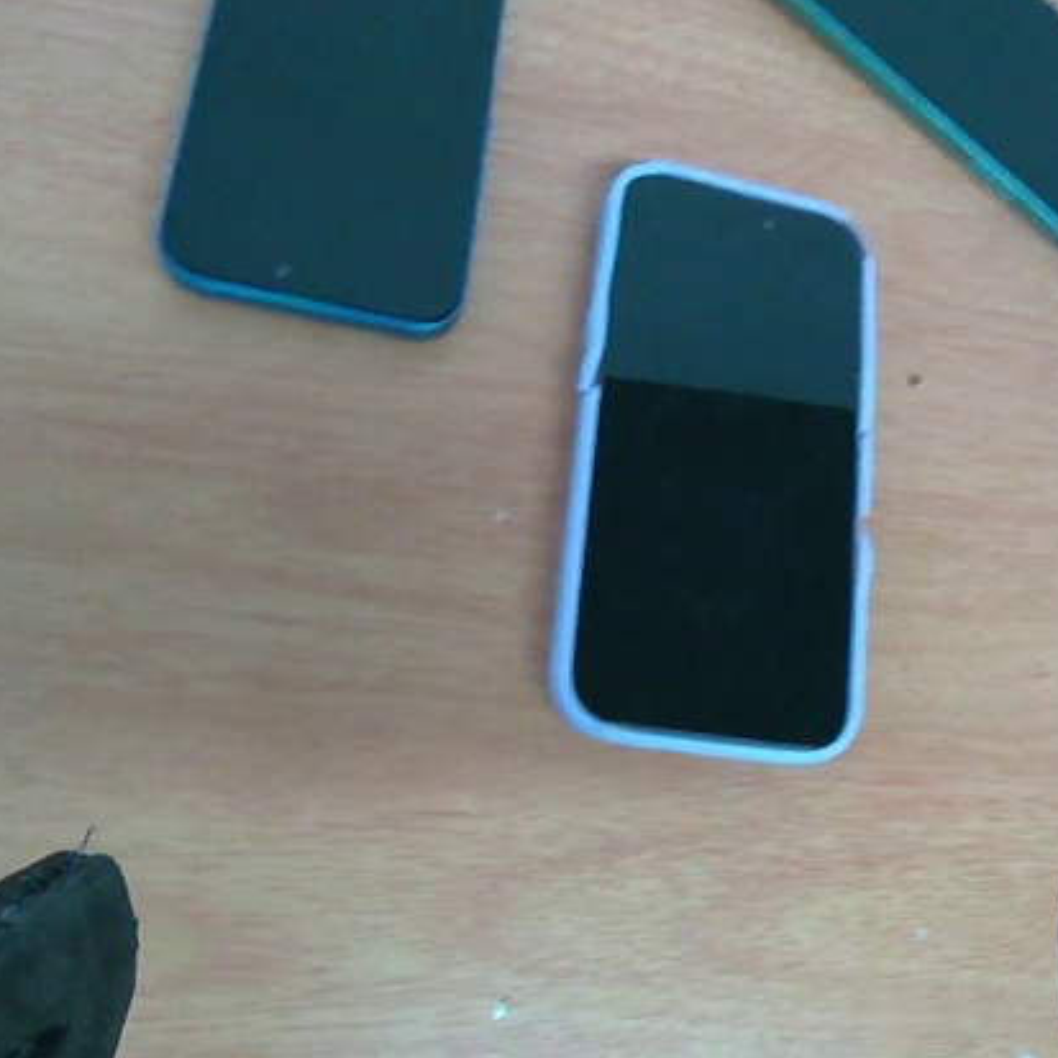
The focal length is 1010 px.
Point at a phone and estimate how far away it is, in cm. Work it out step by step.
Pixel: (324, 190)
Edges: (188, 105), (482, 148)
Apparent span = √((482 − 188)² + (148 − 105)²) = 297 px
True span ≈ 7.0 cm
Depth = focal length × true span / apparent span = 1010 × 7.0 / 297 = 23.8 cm
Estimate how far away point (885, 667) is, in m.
0.259
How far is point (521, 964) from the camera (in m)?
0.219
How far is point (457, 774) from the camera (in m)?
0.225
